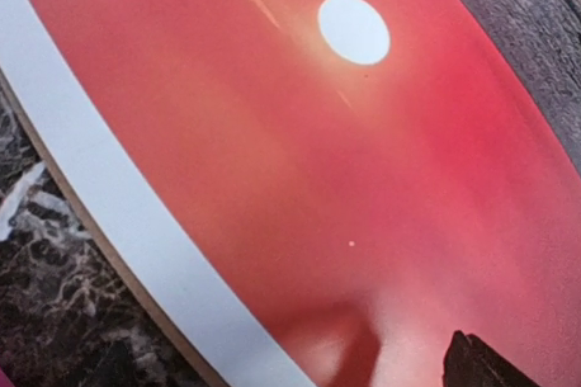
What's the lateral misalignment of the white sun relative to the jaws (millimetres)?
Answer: Right 21 mm.
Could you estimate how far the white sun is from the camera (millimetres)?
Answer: 137 mm.
